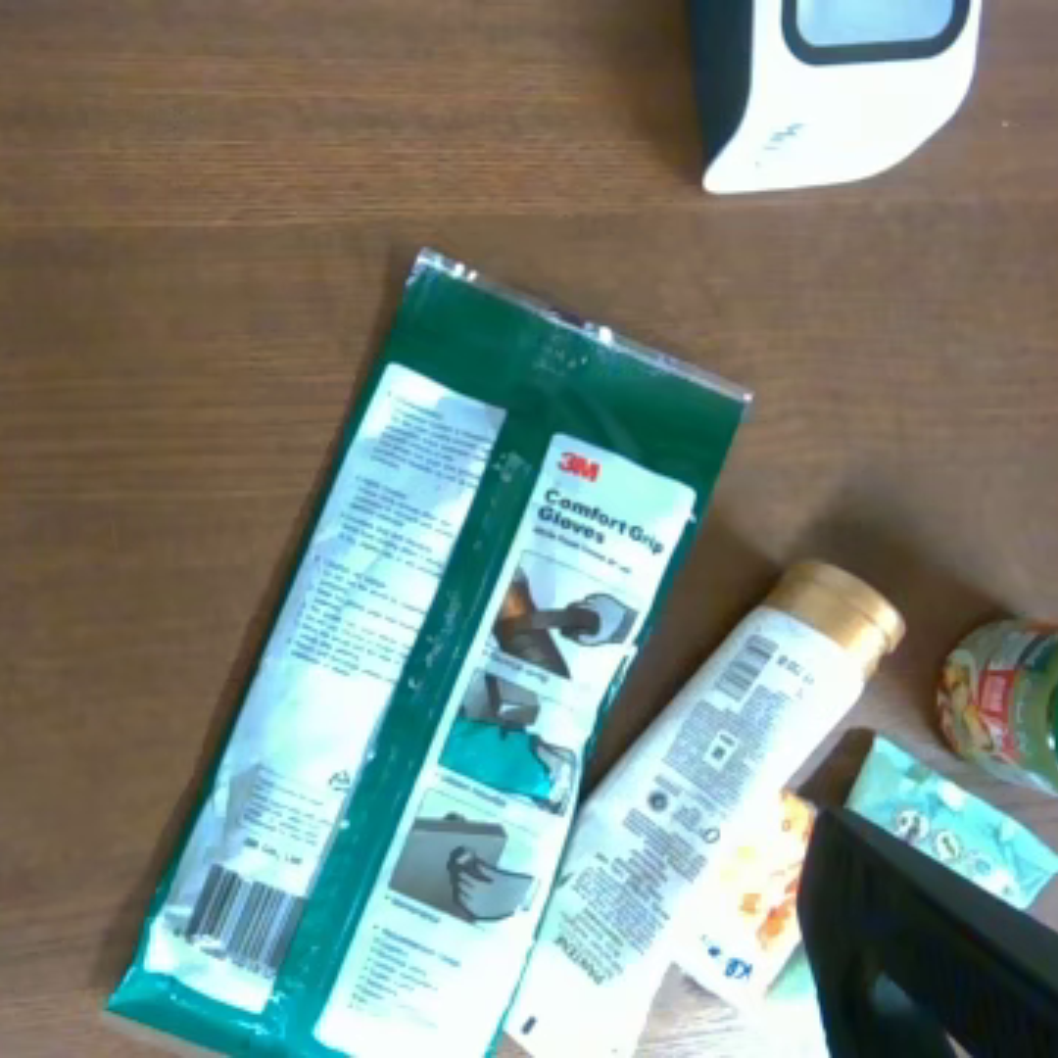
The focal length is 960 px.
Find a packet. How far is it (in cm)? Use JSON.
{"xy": [348, 900], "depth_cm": 34.7}
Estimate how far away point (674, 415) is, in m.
0.372
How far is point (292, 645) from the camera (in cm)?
35.5
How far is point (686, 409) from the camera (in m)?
0.373
